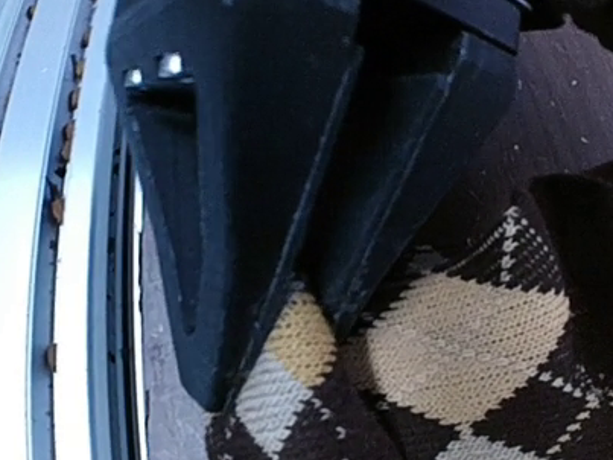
Identify the one closer to the camera: the surface at (256, 329) or the surface at (58, 66).
Answer:
The surface at (256, 329)
i need the depth for the surface at (107, 444)
Answer:
4.4 in
Check which of the surface at (125, 290) and the surface at (507, 459) is farther from the camera.
Answer:
The surface at (125, 290)
What is the distance between the camera and the surface at (571, 169)?
Answer:
5.3 in
